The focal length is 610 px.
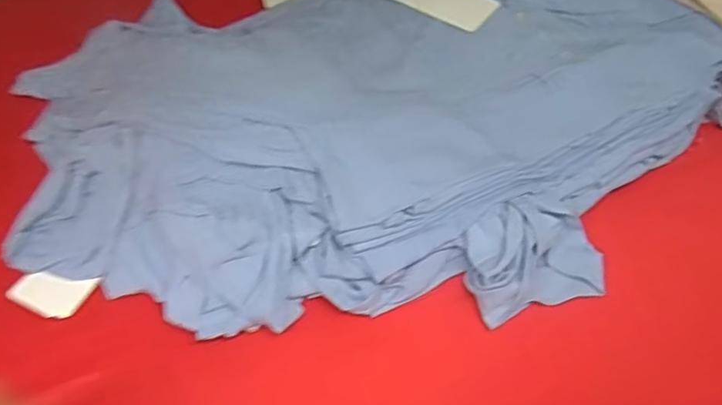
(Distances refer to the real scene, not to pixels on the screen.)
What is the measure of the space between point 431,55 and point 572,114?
140 mm

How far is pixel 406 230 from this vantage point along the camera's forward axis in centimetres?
44.7

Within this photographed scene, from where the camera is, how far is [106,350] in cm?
42.8

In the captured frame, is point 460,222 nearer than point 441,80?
Yes

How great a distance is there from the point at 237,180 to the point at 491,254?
0.195 metres

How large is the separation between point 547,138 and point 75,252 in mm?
387

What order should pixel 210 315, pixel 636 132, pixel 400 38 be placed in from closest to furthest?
pixel 210 315, pixel 636 132, pixel 400 38

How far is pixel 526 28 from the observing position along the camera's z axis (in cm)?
57.7

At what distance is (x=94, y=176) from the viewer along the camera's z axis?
0.496 metres

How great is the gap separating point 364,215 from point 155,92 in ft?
0.671

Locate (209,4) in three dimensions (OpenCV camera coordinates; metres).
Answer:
(-0.181, -0.238, 0.722)

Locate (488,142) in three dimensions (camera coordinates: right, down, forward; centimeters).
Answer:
(10.5, -5.0, 49.9)

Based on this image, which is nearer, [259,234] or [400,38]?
[259,234]

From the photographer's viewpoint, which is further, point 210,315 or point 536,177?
point 536,177

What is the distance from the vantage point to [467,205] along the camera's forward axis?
1.519ft

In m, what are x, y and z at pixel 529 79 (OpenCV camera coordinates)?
(0.150, -0.110, 0.535)

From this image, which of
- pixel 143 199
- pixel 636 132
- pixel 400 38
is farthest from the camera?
pixel 400 38

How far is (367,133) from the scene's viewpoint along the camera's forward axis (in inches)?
19.29

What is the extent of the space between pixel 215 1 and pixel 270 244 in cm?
41.2

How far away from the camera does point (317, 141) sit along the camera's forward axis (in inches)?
18.62

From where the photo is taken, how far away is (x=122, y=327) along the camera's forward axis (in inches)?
17.07

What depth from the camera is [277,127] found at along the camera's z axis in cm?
47.3

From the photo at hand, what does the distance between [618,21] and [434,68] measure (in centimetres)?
20.3
